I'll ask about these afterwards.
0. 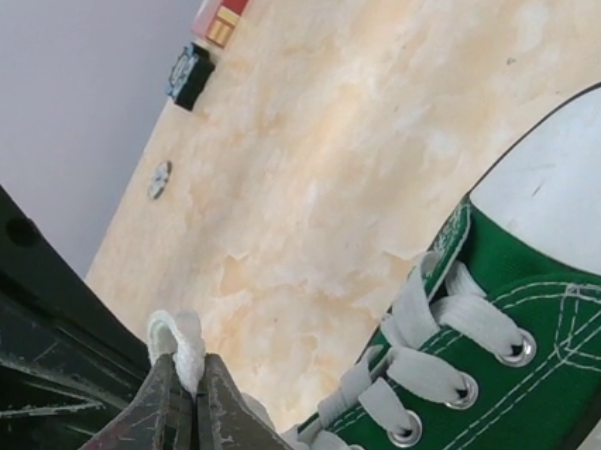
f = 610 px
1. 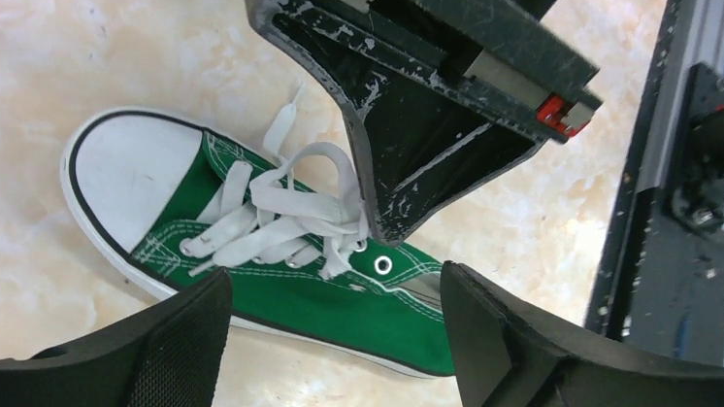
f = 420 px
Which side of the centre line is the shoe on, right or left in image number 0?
right
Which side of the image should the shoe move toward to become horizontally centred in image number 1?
right
